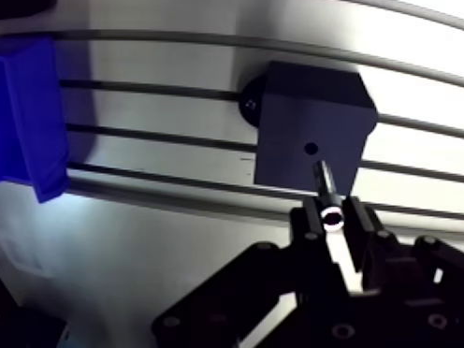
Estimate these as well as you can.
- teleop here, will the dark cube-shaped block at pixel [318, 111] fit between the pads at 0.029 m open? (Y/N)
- N
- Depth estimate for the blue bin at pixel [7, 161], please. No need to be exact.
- Somewhere near 34 cm.
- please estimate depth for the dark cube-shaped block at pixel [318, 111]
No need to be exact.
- It's about 23 cm away.
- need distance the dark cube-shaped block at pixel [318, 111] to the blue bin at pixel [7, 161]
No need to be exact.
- About 35 cm, straight-line.
